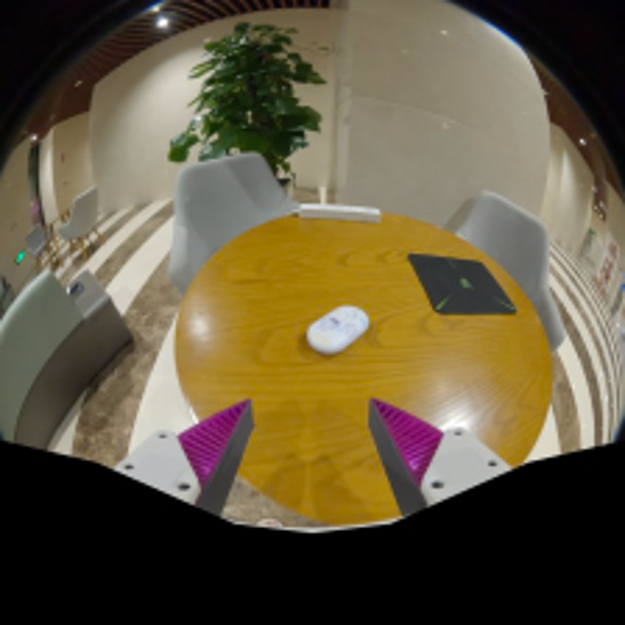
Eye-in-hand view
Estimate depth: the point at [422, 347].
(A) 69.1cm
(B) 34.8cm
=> B
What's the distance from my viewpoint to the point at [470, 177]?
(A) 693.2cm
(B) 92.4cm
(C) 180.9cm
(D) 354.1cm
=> B
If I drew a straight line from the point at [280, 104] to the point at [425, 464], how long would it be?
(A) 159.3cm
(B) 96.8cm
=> A
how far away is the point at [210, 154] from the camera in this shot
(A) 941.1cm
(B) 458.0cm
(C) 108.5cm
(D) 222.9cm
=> C
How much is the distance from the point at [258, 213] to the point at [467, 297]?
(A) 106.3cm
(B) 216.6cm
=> A
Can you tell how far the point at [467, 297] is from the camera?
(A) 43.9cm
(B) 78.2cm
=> A
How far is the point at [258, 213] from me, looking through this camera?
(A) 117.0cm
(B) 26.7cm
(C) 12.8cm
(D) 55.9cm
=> A
